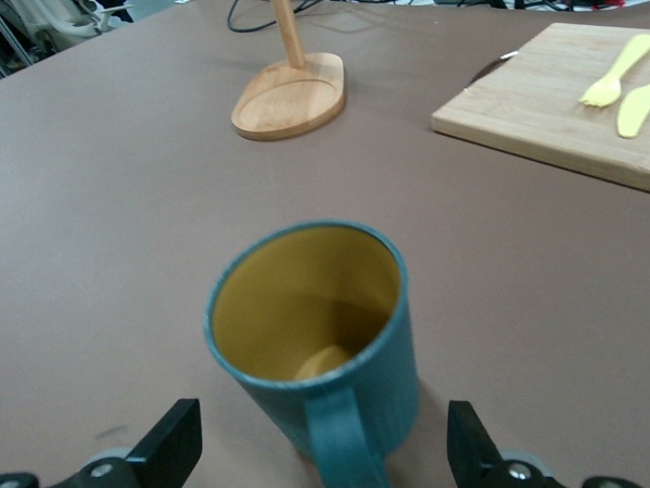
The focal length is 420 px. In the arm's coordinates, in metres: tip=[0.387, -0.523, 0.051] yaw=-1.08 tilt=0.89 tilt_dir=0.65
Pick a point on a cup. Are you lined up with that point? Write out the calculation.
Cup: pixel (307, 315)
Where the gripper would land if lowered vertically: (324, 424)
Gap right in the picture ≈ -0.016 m
Gap up in the picture ≈ 0.066 m
Picture right, in the arm's axes = (cos(yaw), sin(yaw)) = (cos(-1.08), sin(-1.08)) = (0.471, -0.882)
Picture up, in the arm's axes = (-sin(yaw), cos(yaw)) = (0.882, 0.471)
Move = gap right * picture right + gap up * picture up = -0.016 * (0.471, -0.882) + 0.066 * (0.882, 0.471) = (0.051, 0.045) m
Goal = tip + move = (0.387, -0.523) + (0.051, 0.045) = (0.438, -0.478) m
Distance to move = sqrt(0.051^2 + 0.045^2) = 0.068 m
Lined up (within 0.02 m)? 0.068 >= 0.02, so no
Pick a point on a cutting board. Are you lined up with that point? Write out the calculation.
Cutting board: pixel (524, 111)
Where the gripper would land if lowered vertically: (324, 424)
Gap right in the picture ≈ 0.162 m
Gap up in the picture ≈ 0.286 m
Picture right, in the arm's axes = (cos(yaw), sin(yaw)) = (cos(-1.08), sin(-1.08)) = (0.471, -0.882)
Picture up, in the arm's axes = (-sin(yaw), cos(yaw)) = (0.882, 0.471)
Move = gap right * picture right + gap up * picture up = 0.162 * (0.471, -0.882) + 0.286 * (0.882, 0.471) = (0.329, -0.008) m
Goal = tip + move = (0.387, -0.523) + (0.329, -0.008) = (0.716, -0.531) m
Distance to move = sqrt(0.329^2 + (-0.008)^2) = 0.329 m
Lined up (within 0.02 m)? 0.329 >= 0.02, so no
